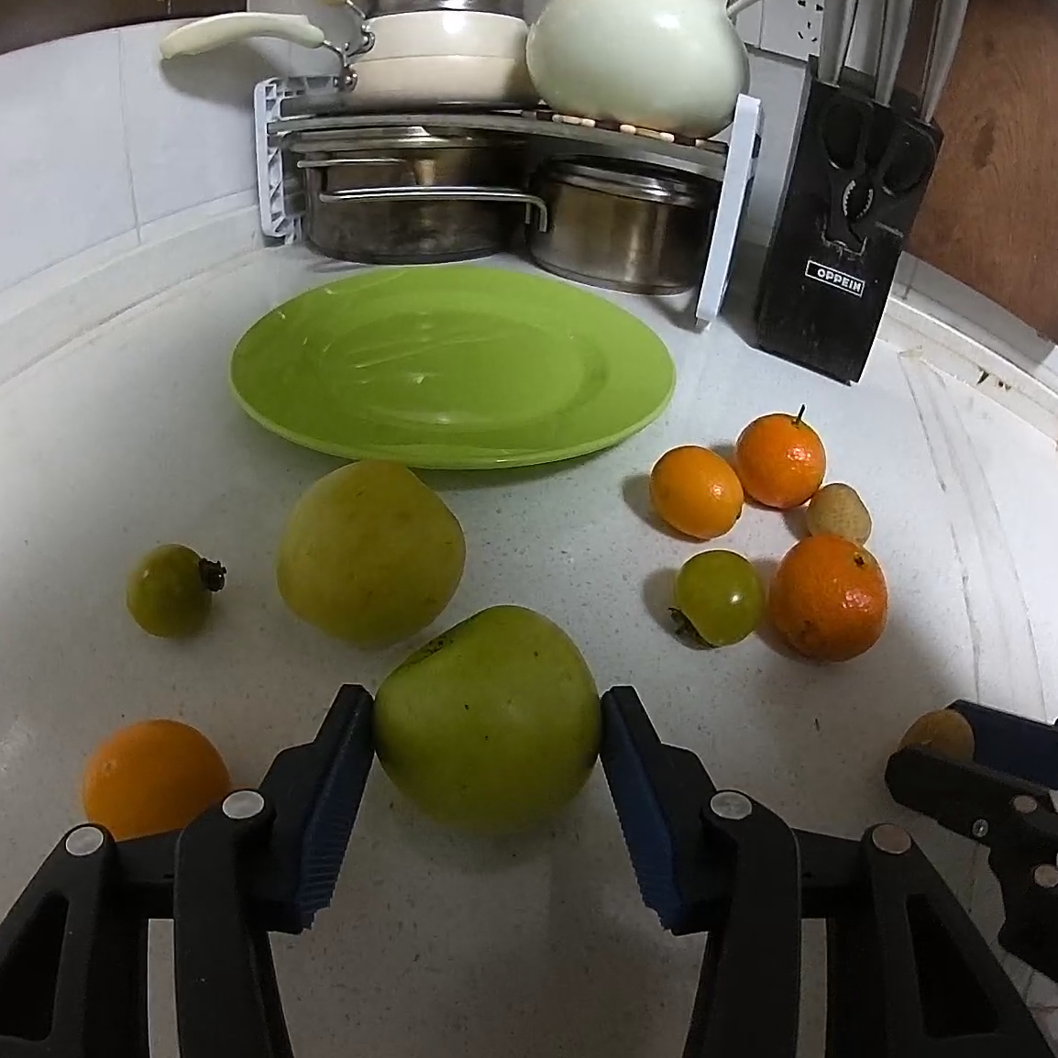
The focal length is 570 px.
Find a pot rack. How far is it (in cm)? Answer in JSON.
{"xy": [729, 161], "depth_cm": 25.0}
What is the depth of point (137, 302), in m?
0.363
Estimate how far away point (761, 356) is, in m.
0.336
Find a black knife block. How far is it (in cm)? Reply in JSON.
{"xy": [821, 293], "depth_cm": 29.8}
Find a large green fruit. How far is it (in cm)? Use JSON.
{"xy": [490, 716], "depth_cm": 10.0}
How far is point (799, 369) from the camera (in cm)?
33.1
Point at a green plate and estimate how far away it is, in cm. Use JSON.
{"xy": [438, 369], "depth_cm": 27.3}
